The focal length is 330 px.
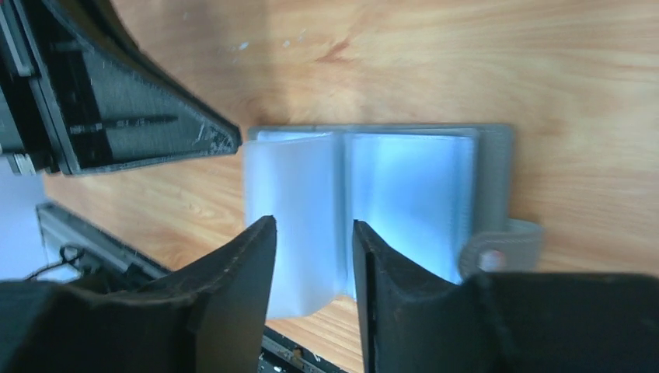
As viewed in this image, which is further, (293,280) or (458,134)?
(293,280)

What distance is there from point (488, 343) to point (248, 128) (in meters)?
0.219

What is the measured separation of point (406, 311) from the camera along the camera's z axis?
0.053 m

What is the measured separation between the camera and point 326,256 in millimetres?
177

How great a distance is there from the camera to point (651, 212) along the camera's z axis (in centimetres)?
11.9

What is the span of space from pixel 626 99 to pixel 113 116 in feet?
0.740

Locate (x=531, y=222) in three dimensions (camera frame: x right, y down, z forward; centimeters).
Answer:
(8.8, 1.6, 14.1)

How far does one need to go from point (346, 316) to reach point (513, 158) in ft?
0.452

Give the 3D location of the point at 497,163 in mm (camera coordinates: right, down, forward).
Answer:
(73, -9, 140)

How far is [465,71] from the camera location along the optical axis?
0.145m

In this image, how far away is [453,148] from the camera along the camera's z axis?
14.1 cm

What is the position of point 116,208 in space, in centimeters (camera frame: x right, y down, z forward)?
(-25.2, 2.9, 39.9)

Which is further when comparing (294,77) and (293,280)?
(294,77)

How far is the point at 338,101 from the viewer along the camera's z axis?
0.612ft

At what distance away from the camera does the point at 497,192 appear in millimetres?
141

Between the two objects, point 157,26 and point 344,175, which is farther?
point 157,26

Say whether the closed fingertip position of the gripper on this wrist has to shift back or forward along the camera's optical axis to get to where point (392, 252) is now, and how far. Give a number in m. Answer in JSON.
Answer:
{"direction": "back", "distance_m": 0.047}

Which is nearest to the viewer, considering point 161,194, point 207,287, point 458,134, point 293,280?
point 207,287

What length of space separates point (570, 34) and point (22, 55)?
0.227 m

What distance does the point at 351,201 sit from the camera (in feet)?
0.595

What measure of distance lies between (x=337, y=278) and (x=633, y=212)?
134mm

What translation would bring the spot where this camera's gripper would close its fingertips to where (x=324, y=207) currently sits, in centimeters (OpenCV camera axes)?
(0.5, -0.6, 2.4)

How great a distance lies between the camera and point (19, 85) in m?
0.153

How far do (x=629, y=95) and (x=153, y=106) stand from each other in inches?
8.16

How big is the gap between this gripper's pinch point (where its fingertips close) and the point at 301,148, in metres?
0.038

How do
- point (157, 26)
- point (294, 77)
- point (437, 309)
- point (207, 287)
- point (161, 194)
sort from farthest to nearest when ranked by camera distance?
point (161, 194) > point (157, 26) > point (294, 77) > point (207, 287) > point (437, 309)

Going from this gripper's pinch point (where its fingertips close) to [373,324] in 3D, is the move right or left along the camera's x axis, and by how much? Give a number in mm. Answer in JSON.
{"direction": "right", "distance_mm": 19}
